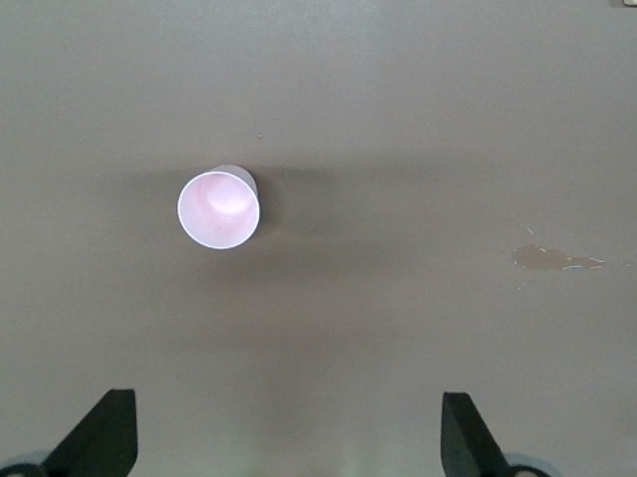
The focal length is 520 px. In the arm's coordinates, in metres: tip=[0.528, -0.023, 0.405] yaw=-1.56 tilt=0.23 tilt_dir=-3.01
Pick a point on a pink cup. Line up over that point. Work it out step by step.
Pink cup: at (218, 202)
Going straight down, the gripper lands at: (303, 147)
Gap right in the image ≈ -0.095 m
Gap up in the image ≈ -0.056 m
Image right, in the arm's axes = (cos(yaw), sin(yaw)) = (cos(-1.56), sin(-1.56)) = (0.011, -1.000)
Image up, in the arm's axes = (-sin(yaw), cos(yaw)) = (1.000, 0.011)
Move = gap right × image right + gap up × image up = -0.095 × (0.011, -1.000) + (-0.056) × (1.000, 0.011) = (-0.057, 0.094) m
New position = tip + move = (0.528, -0.023) + (-0.057, 0.094) = (0.471, 0.071) m
Length of the move = √((-0.057)² + 0.094²) = 0.110 m
Lined up to begin with (within 0.02 m)? 0.110 ≥ 0.02, so no
